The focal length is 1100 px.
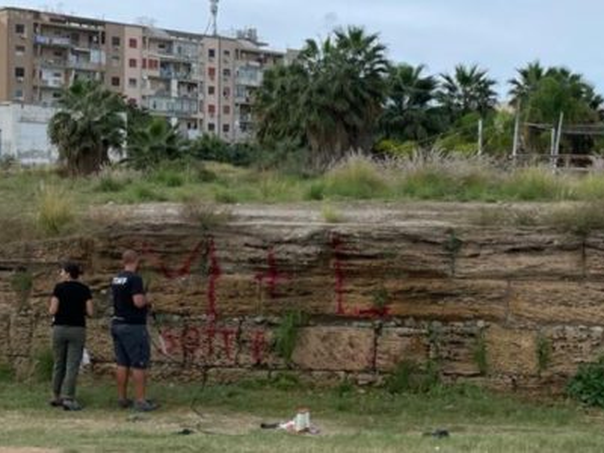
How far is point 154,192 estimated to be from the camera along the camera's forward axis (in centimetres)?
1825

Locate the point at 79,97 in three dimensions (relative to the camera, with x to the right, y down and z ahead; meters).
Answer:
(-8.02, -4.65, 39.84)

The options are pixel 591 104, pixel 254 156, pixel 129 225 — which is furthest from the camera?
pixel 591 104

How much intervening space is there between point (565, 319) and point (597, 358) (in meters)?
0.51

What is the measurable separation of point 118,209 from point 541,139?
119 ft

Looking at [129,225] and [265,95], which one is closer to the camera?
[129,225]

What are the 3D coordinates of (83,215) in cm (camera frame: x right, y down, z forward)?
(-259, -13, 1314)

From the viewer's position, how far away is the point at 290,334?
1169 centimetres

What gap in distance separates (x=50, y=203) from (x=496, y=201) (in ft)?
18.3

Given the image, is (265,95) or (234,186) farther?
(265,95)

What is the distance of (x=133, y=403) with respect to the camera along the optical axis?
1099cm

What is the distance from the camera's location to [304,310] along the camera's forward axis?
465 inches

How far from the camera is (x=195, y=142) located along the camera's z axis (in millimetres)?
61854

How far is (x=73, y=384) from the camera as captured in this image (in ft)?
36.0

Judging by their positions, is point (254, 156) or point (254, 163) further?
point (254, 156)

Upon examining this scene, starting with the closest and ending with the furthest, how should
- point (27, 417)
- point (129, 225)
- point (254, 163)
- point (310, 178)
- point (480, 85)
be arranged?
point (27, 417) → point (129, 225) → point (310, 178) → point (254, 163) → point (480, 85)

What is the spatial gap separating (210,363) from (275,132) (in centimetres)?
3684

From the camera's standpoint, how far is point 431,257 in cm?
1163

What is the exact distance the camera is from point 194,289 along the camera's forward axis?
39.8 ft

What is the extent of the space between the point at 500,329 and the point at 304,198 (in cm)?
534

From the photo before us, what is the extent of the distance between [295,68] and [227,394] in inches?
1506

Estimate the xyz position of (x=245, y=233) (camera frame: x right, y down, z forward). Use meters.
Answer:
(-0.63, 0.08, 12.18)

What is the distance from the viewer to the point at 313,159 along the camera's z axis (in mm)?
36971
